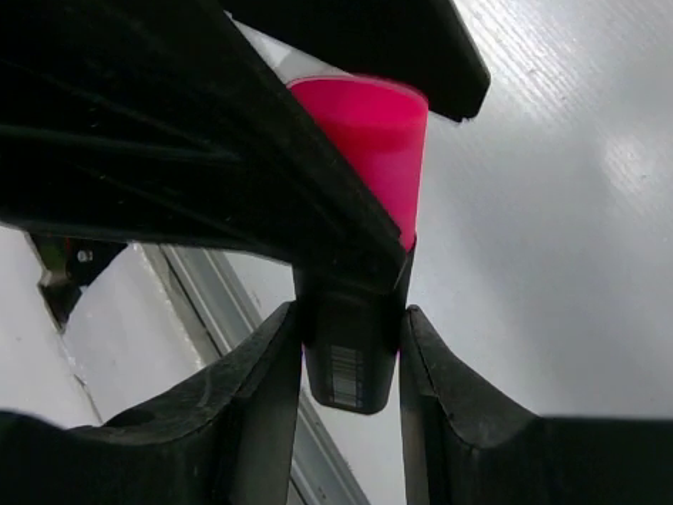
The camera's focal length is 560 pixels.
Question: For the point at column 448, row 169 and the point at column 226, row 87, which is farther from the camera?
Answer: The point at column 448, row 169

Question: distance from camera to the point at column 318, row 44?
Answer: 5.2 inches

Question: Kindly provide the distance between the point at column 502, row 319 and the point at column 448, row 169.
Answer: 3.8 inches

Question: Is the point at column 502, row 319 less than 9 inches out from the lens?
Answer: No

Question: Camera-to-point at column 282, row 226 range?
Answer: 3.7 inches

